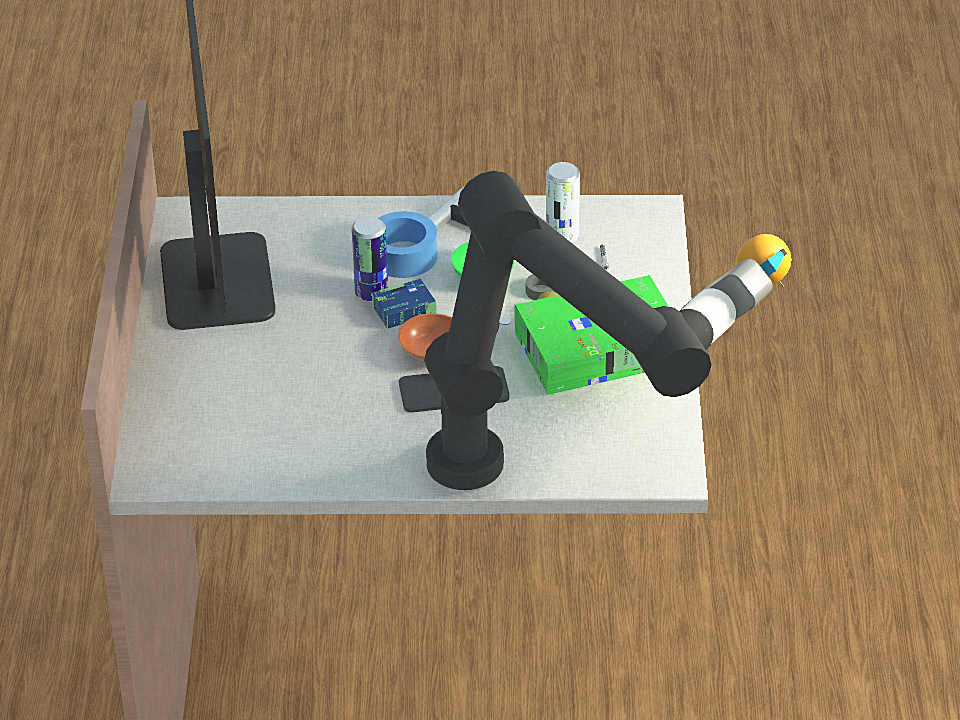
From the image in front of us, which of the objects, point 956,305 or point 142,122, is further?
point 956,305

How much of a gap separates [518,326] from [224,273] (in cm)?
49.0

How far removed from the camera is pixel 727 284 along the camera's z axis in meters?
3.799

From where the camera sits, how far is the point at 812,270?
5745mm

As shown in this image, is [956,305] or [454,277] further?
[956,305]

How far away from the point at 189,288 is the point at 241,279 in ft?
0.273

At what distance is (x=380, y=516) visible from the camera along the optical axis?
5196mm

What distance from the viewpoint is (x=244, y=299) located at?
4257 millimetres

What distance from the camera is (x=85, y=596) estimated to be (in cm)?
504.3

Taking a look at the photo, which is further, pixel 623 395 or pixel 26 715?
pixel 26 715

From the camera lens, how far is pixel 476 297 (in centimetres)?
374.4

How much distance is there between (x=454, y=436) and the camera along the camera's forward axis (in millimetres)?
3903

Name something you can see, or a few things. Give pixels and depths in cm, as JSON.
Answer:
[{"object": "box", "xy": [403, 302], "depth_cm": 421.9}, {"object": "can", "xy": [563, 199], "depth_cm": 430.0}]

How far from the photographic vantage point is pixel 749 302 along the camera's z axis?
12.443ft

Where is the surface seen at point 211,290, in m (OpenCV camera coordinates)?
(-0.422, -0.109, 4.274)

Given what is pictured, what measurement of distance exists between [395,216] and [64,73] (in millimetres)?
2178

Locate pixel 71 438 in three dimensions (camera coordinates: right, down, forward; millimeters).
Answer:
(-808, 155, 5370)

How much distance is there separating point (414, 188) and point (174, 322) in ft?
5.956
